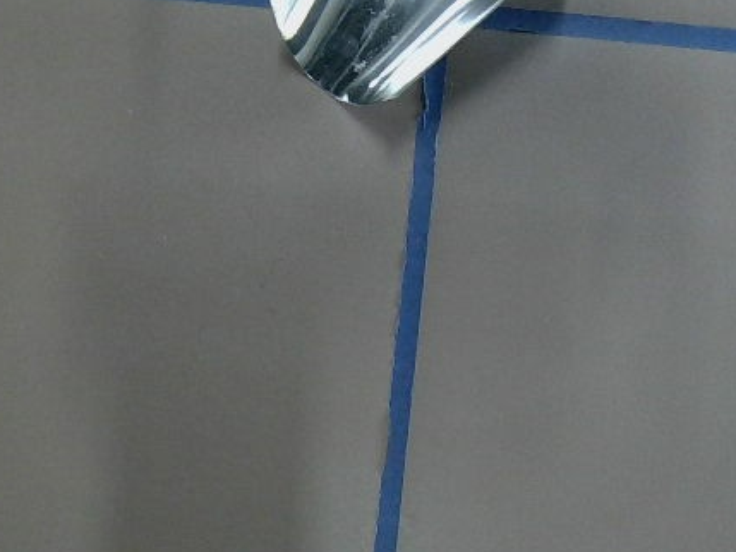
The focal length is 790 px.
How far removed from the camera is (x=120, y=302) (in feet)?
1.21

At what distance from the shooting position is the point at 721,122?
0.35 m

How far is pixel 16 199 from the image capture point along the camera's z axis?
0.37 m

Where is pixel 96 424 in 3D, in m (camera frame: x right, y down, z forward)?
(-0.124, 0.068, 0.368)

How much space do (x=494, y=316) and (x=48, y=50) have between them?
233 mm

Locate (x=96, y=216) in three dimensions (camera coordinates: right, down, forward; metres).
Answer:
(-0.122, -0.026, 0.368)

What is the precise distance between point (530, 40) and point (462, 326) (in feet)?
0.43

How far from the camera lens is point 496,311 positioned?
355mm

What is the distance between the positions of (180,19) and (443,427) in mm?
218

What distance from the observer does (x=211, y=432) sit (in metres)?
0.36

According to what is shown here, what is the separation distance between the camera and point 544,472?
35.2 cm

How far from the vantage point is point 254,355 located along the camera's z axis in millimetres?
362

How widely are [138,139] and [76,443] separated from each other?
0.464 feet

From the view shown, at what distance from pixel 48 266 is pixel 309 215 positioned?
0.398ft

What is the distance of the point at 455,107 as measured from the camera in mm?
357

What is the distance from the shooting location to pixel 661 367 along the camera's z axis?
13.72 inches

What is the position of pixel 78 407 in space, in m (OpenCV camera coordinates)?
(-0.133, 0.060, 0.368)

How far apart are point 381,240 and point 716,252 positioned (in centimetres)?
15.0
